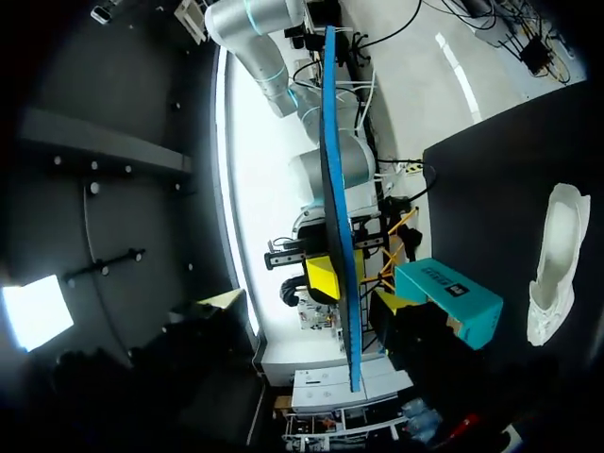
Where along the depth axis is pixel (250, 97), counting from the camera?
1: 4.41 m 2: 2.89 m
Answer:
2: 2.89 m
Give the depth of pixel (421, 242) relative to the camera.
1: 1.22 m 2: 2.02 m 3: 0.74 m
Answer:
2: 2.02 m
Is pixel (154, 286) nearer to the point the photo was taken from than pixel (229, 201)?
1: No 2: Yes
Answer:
2: Yes
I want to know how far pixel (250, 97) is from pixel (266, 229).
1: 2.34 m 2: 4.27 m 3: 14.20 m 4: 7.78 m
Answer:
1: 2.34 m
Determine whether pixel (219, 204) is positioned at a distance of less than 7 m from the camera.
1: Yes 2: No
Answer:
1: Yes
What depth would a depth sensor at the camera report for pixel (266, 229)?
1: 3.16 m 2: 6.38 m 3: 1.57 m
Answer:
1: 3.16 m
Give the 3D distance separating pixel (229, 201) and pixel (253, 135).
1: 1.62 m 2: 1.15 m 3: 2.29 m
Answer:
2: 1.15 m
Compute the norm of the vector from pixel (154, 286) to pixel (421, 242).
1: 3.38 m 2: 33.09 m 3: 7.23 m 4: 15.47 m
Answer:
1: 3.38 m
